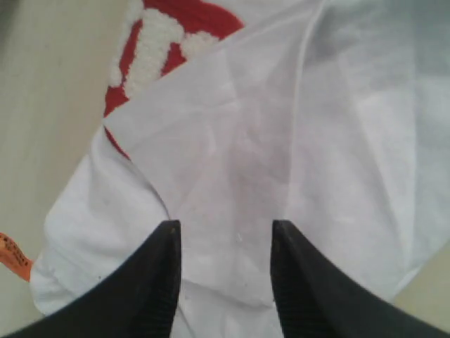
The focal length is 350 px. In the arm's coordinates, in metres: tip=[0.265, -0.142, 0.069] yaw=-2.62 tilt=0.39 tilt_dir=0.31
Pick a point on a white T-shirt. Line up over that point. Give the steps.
White T-shirt: at (231, 155)
Where the gripper would land: (262, 199)
Error right in the image ≈ -0.015 m
Error up in the image ≈ 0.019 m
Image right, in the arm's axes = (cos(yaw), sin(yaw)) = (cos(-2.62), sin(-2.62)) = (-0.867, -0.498)
Image up, in the arm's axes = (-sin(yaw), cos(yaw)) = (0.498, -0.867)
Move = error right × image right + error up × image up = -0.015 × (-0.867, -0.498) + 0.019 × (0.498, -0.867) = (0.022, -0.009) m
Target = tip + move = (0.265, -0.142) + (0.022, -0.009) = (0.287, -0.151) m
Distance to move = √(0.022² + (-0.009)²) = 0.024 m
Lined up before the move (within 0.02 m)? 0.024 ≥ 0.02, so no
